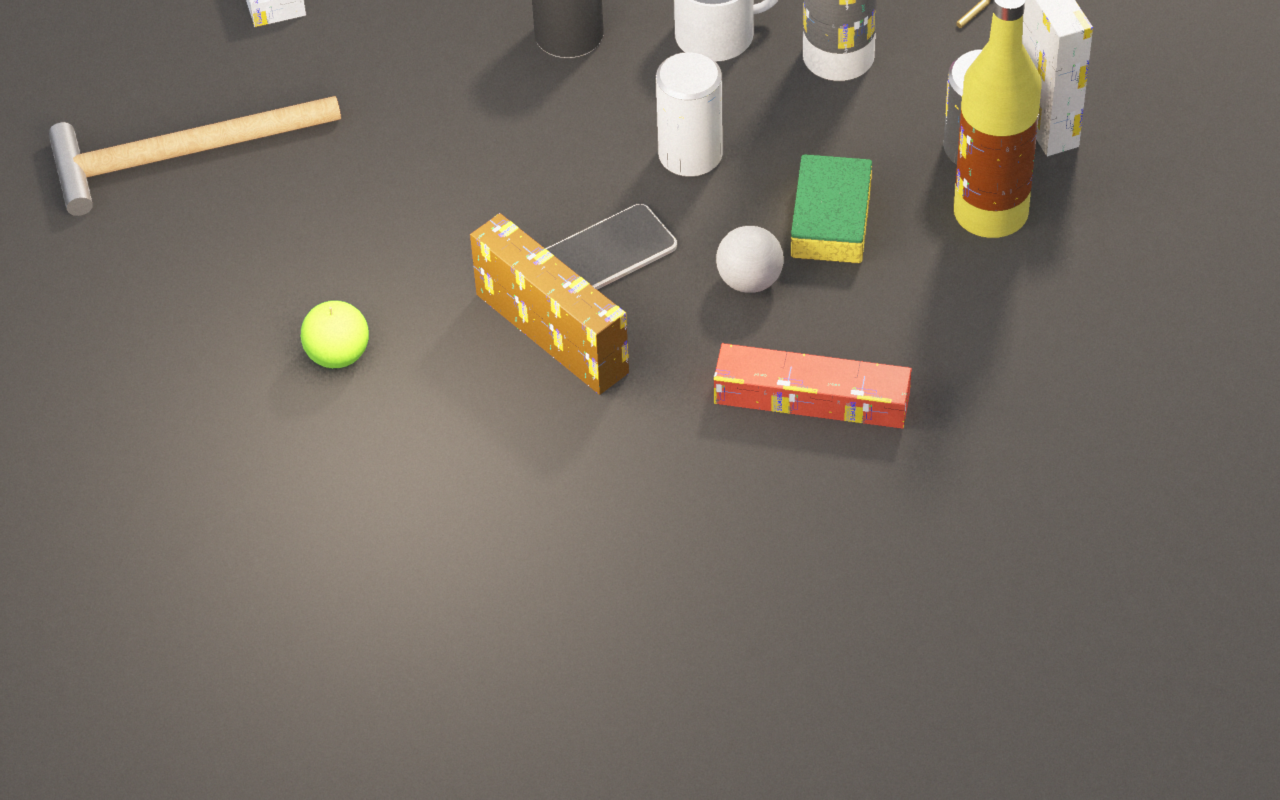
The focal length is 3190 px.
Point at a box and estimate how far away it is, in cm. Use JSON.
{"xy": [550, 303], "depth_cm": 307.5}
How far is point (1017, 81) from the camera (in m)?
3.07
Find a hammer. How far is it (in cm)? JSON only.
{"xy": [172, 145], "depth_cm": 330.4}
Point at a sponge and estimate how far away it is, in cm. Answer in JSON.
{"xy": [831, 208], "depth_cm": 320.6}
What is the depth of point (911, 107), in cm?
333.9
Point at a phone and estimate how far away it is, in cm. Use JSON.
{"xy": [615, 246], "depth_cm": 322.0}
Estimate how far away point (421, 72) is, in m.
3.39
